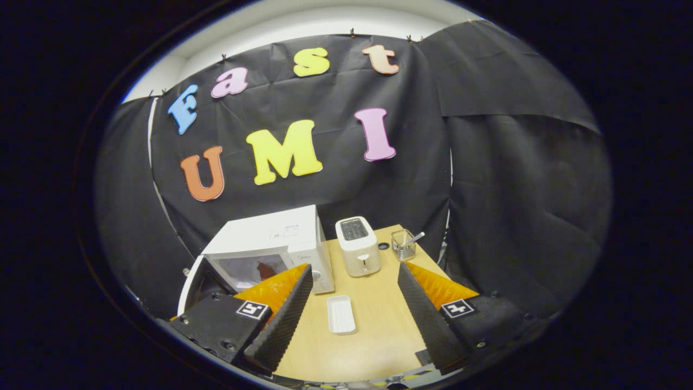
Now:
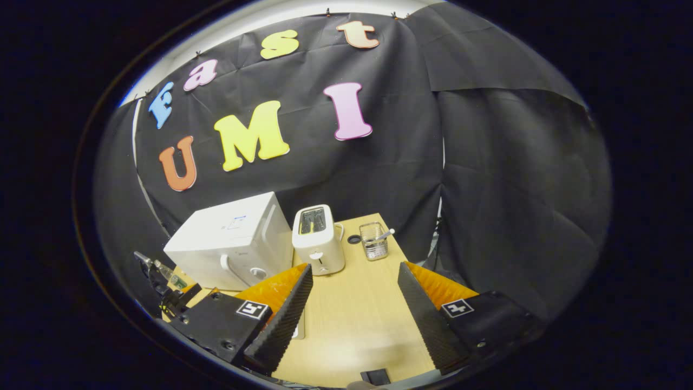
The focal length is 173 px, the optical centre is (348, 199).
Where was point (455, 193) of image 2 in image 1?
[461, 206]
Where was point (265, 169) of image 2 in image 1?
[297, 185]
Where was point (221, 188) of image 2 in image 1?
[248, 200]
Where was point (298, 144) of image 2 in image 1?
[331, 163]
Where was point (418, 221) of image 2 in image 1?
[430, 231]
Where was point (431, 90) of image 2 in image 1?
[442, 115]
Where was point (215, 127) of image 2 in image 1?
[247, 139]
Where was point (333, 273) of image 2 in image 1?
[372, 274]
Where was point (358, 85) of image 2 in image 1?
[384, 111]
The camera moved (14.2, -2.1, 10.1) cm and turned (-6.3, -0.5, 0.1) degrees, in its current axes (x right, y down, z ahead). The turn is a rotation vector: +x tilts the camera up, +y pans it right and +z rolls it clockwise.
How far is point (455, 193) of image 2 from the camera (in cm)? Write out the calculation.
Match in image 1: (461, 206)
Lens distortion: too large to triangulate
Depth by eye ≈ 82.9 cm
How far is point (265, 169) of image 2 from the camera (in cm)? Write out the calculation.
Match in image 1: (297, 185)
Lens distortion: too large to triangulate
Depth by eye ≈ 73.5 cm
